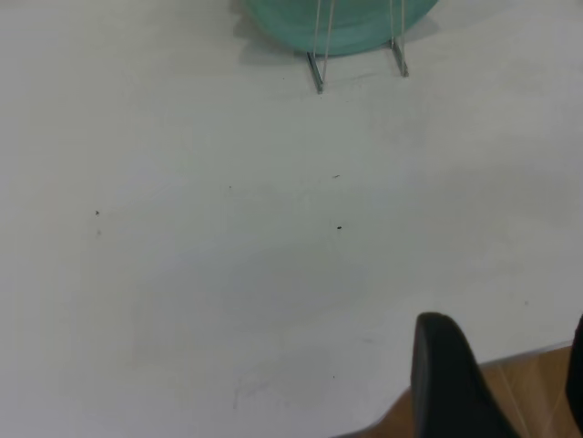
please estimate depth for the spot at (514, 365)
Answer:
approx. 415 millimeters
Guess how far the spot at (285, 49) is from the lens.
Answer:
approx. 572 millimeters
What is the distance between the spot at (285, 49) and the spot at (402, 156), measured point to point?
Answer:
approx. 173 millimeters
What distance is the spot at (389, 162) from the camera at?
Answer:
approx. 502 millimeters
Distance of the spot at (402, 156) from the lens?
Answer:
approx. 504 millimeters
camera to the spot at (301, 104) distance pls
Answer:
approx. 539 millimeters
Guess how far the spot at (166, 140) is from the lens.
Answer:
approx. 529 millimeters
